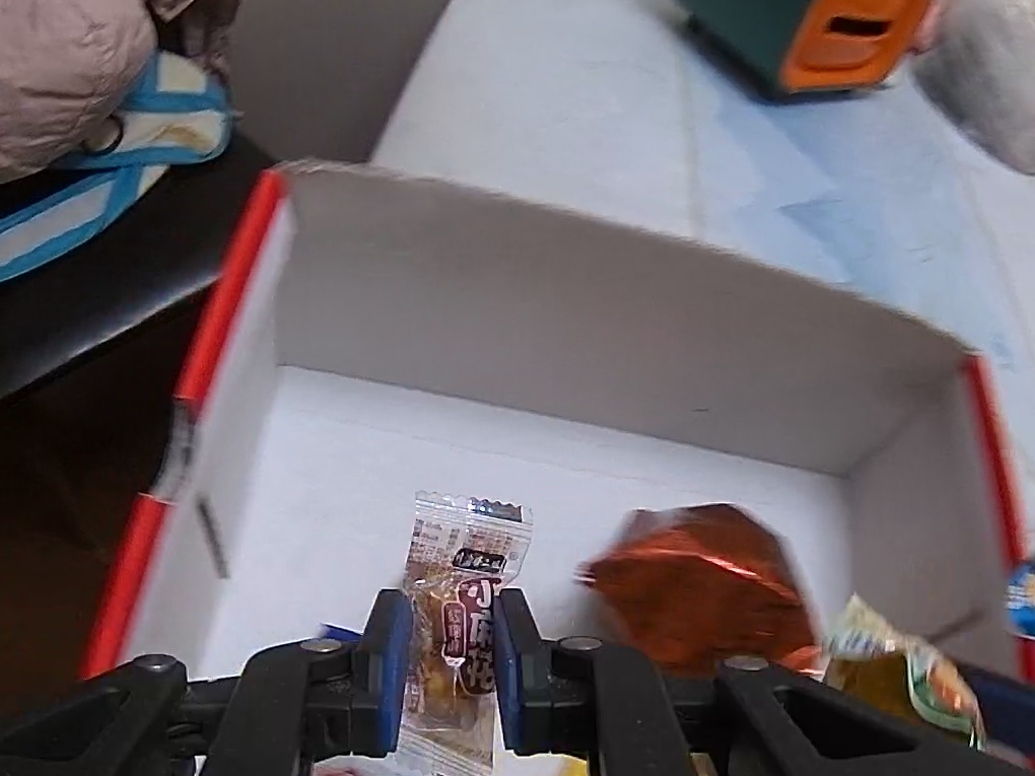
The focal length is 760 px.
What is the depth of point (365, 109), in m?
1.186
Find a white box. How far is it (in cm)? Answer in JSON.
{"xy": [397, 335], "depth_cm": 29.5}
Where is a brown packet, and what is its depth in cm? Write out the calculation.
Position in the image: (470, 546)
Endpoints: (434, 774), (476, 499)
Span in pixels = √((476 − 434)² + (774 − 499)²) = 278 px
Physical span ≈ 5.9 cm
Depth = focal length × physical span / span in pixels = 760 × 5.9 / 278 = 16.1 cm
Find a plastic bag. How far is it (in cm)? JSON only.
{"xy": [1012, 69], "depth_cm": 50.9}
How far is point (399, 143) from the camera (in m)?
0.409
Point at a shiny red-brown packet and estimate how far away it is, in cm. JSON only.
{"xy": [701, 586], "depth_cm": 23.4}
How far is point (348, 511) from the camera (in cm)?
28.9
